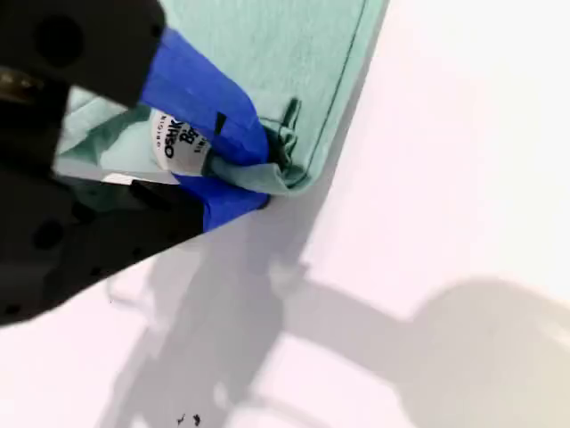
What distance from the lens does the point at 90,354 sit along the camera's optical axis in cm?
16.7

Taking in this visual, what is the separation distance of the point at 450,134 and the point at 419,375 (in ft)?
0.208

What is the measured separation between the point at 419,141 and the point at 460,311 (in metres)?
0.045

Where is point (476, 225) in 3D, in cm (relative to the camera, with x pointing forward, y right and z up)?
(8.7, 3.8, -0.5)

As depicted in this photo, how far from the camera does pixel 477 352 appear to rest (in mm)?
86

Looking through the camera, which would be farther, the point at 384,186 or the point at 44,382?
the point at 44,382

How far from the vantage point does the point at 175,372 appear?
0.138 metres

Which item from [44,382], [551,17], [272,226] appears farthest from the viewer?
[44,382]

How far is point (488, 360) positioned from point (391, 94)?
72mm

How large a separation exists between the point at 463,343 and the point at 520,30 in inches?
3.00

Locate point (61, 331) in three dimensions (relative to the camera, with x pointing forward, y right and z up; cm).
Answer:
(18.0, -11.1, -6.3)

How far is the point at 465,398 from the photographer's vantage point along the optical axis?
0.086m

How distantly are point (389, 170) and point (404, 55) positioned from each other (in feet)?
0.105

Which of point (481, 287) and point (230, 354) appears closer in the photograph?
point (481, 287)

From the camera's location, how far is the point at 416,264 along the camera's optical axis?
0.094m

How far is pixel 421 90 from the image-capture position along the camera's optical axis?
0.095m

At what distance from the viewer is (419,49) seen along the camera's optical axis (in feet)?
0.316

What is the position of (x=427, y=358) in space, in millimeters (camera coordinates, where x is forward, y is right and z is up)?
(91, 29, -39)

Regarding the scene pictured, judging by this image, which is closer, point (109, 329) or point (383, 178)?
point (383, 178)

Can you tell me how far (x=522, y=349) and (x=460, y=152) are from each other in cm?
4.8

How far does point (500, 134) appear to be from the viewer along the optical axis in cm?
8.6

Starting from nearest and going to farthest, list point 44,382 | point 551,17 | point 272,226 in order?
point 551,17 → point 272,226 → point 44,382

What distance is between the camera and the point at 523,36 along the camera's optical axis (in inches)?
3.33
